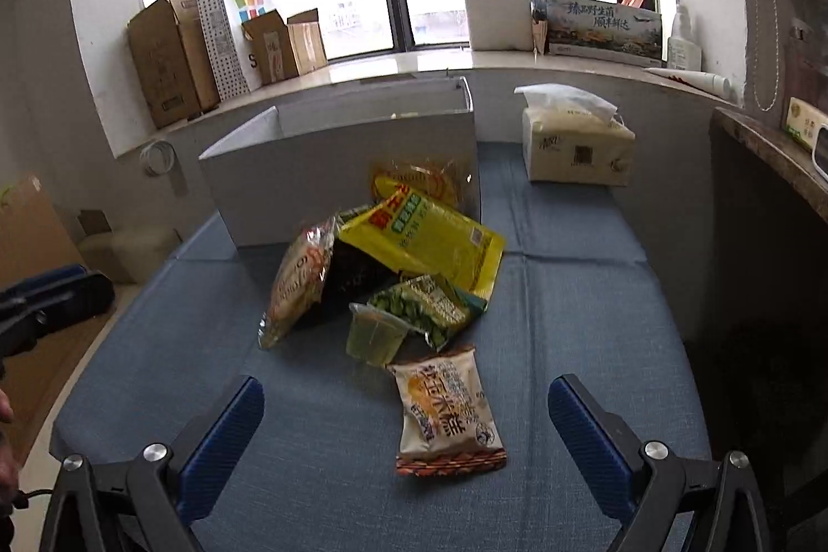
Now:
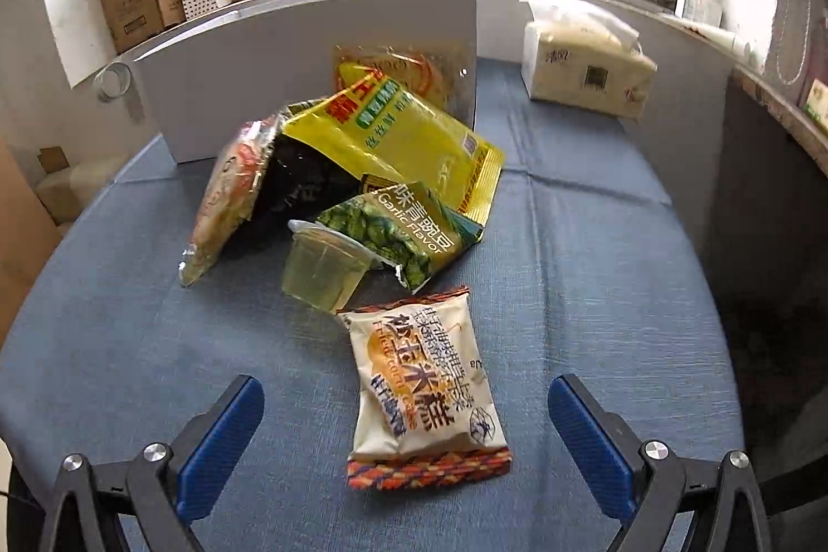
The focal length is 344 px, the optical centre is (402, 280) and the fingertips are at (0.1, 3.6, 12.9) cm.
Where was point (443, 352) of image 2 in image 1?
[457, 387]
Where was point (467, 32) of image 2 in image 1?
[469, 144]
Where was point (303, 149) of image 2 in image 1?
[355, 250]
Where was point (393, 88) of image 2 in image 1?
[416, 200]
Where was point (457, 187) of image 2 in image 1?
[467, 271]
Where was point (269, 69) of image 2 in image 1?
[318, 178]
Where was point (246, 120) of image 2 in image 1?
[303, 221]
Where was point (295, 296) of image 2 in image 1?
[354, 356]
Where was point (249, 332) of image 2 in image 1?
[320, 381]
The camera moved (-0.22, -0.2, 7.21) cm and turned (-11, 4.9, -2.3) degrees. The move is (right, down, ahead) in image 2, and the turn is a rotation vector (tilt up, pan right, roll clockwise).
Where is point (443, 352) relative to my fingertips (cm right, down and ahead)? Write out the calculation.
Same point in image 1: (457, 387)
Lens distortion: too large to triangulate
Depth by eye ≈ 12.6 cm
Right of the camera = (x − centre x) × depth / focal length = (443 − 402) × 12.6 / 344 = 1.5 cm
Down from the camera = (y − centre y) × depth / focal length = (352 − 280) × 12.6 / 344 = 2.6 cm
Offset = (right, down, depth) − fingertips = (1.5, 2.6, 12.6) − (0.1, 3.6, 12.9) = (1.4, -1.0, -0.3) cm
Would the fingertips close on that exact spot? maybe
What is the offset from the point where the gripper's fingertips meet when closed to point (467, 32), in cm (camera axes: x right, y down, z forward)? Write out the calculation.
Same point in image 1: (469, 144)
Lens distortion: too large to triangulate
Depth by eye ≈ 17.8 cm
Right of the camera ≈ 4.3 cm
Down from the camera ≈ -16.2 cm
Offset = (right, down, depth) − fingertips = (4.3, -16.2, 17.8) − (0.1, 3.6, 12.9) = (4.2, -19.8, 4.9) cm
Would the fingertips close on that exact spot? no
